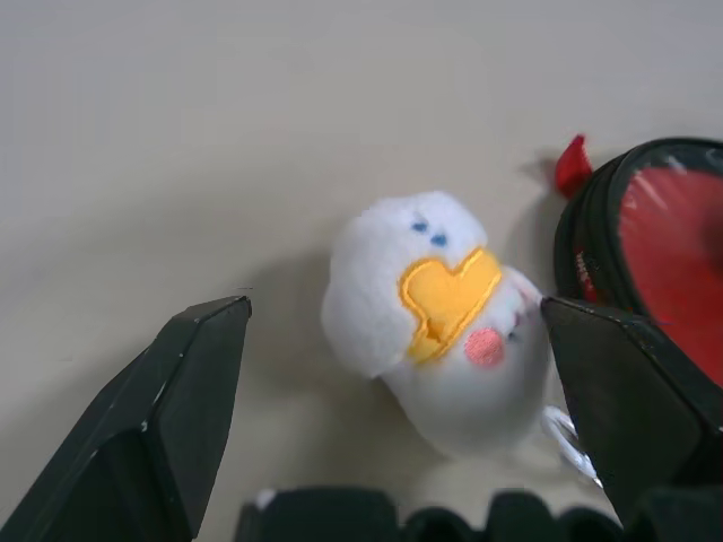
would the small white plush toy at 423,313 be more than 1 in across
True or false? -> true
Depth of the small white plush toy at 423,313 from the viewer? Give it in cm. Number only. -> 10.0
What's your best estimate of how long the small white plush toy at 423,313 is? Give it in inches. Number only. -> 2.6
